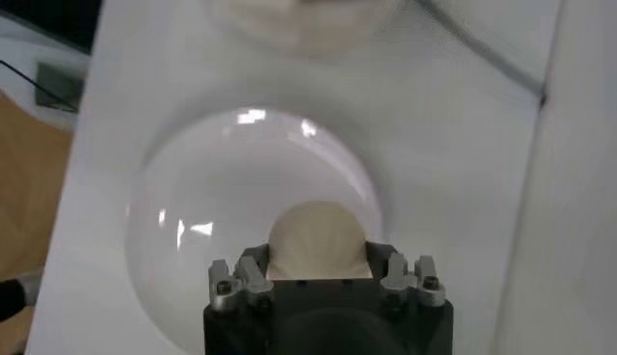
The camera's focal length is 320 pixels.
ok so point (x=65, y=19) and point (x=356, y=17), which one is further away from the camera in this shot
point (x=65, y=19)

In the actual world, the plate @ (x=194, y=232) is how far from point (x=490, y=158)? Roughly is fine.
0.40 m

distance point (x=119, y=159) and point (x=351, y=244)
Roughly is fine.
0.33 m

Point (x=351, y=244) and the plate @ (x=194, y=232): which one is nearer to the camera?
point (x=351, y=244)

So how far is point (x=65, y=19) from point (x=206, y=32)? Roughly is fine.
0.60 m

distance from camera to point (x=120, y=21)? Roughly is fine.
0.40 m

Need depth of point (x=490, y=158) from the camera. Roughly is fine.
0.43 m

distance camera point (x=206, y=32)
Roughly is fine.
0.41 m

